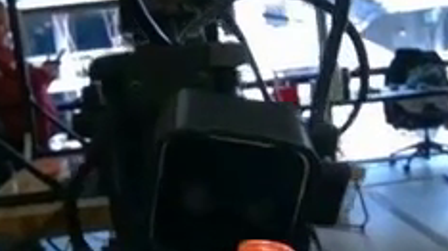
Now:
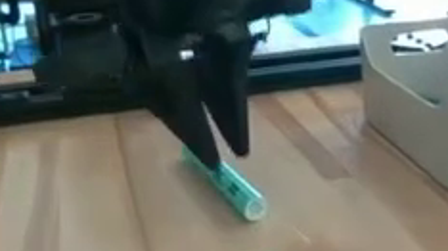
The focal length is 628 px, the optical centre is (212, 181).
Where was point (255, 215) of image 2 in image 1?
out of view
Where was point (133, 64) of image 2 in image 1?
moved
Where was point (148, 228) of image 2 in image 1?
out of view
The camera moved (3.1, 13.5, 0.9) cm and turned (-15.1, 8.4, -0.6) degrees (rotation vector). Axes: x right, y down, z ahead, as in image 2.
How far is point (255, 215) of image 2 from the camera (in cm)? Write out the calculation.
Match in image 1: out of view, so can't triangulate
Depth ~ 42.8 cm
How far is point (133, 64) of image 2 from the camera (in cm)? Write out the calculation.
Match in image 1: it moved, so can't triangulate
Depth ~ 35.7 cm
